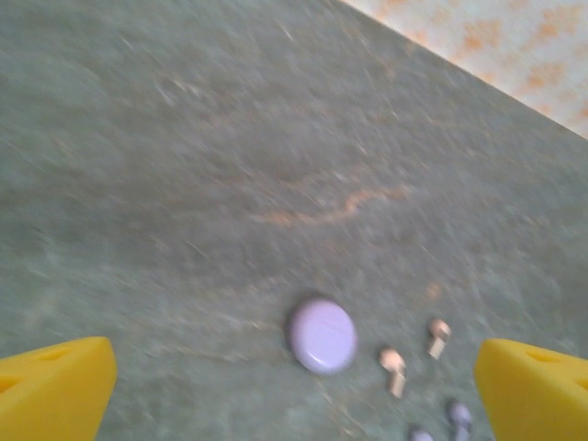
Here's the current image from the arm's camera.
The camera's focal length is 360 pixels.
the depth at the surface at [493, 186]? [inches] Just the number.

17.6

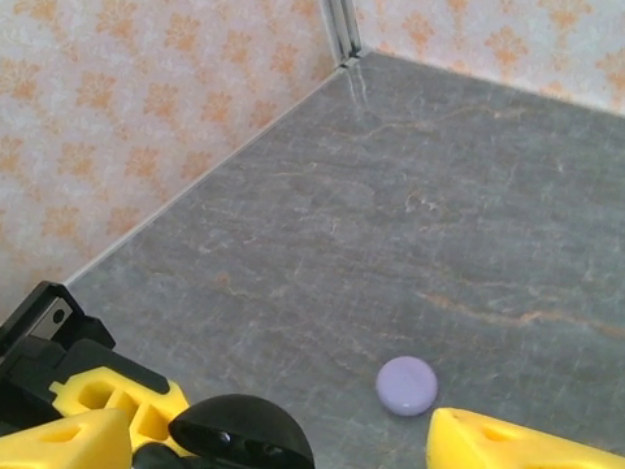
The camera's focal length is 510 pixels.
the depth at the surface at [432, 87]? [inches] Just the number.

28.1

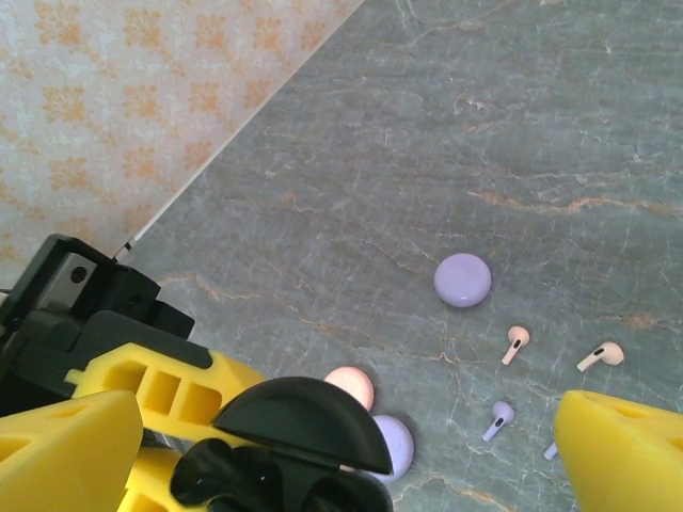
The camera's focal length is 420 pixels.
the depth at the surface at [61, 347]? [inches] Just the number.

4.7

